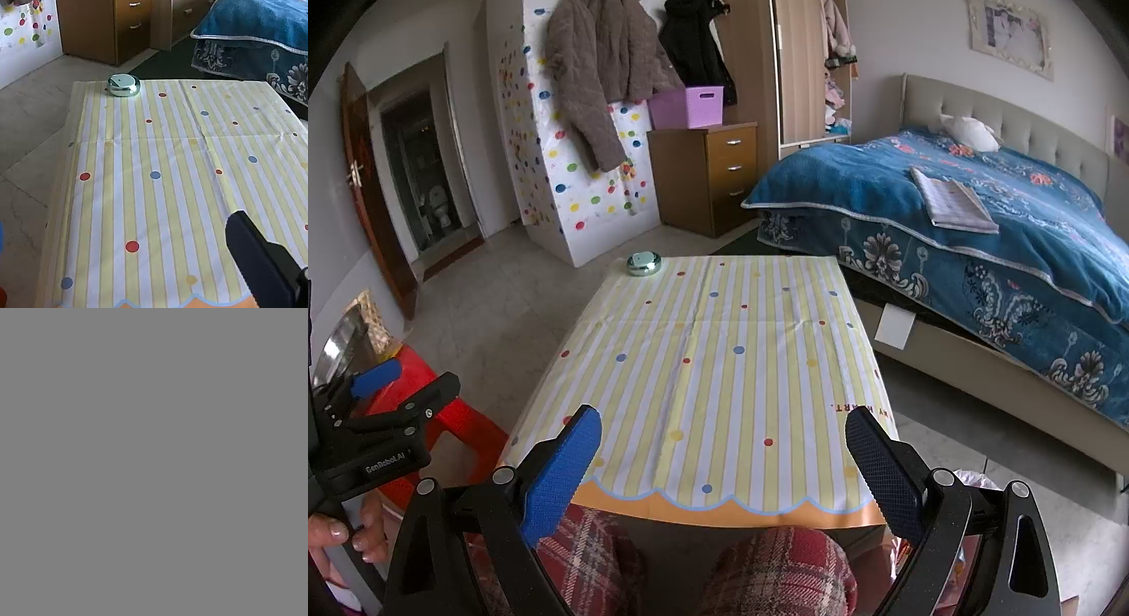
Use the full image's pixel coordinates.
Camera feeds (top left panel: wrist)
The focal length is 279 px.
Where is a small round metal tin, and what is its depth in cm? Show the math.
Location: (123, 86)
Endpoints: (106, 85), (140, 85)
Size in pixels = 140 - 106 = 34 px
Physical size ≈ 6.6 cm
Distance from the camera = focal length × physical size / size in pixels = 279 × 6.6 / 34 = 54.2 cm
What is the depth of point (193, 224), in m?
0.309
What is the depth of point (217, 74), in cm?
74.8
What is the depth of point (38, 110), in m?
1.277
